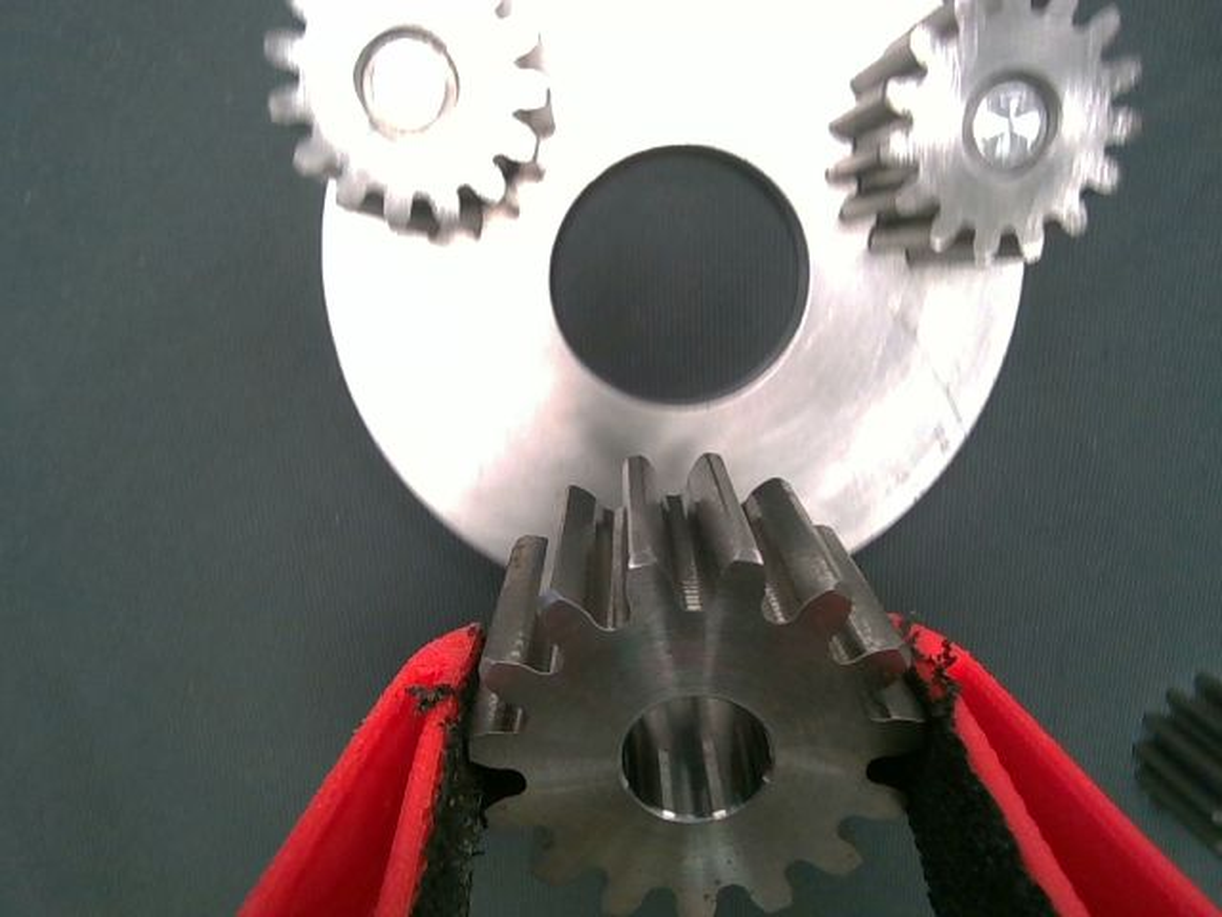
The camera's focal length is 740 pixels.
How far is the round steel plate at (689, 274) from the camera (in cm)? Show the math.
Physical size ≈ 13.5 cm
Edges: (328, 286), (1020, 264)
Size in pixels = √((1020 - 328)² + (286 - 264)²) = 692 px
Distance = focal length × physical size / size in pixels = 740 × 13.5 / 692 = 14.4 cm
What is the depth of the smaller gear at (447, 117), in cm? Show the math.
Physical size ≈ 4.1 cm
Edges: (273, 117), (545, 117)
Size in pixels = 545 - 273 = 272 px
Distance = focal length × physical size / size in pixels = 740 × 4.1 / 272 = 11.2 cm
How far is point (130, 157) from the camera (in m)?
0.14
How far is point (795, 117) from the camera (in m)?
0.13
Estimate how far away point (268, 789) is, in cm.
17.3
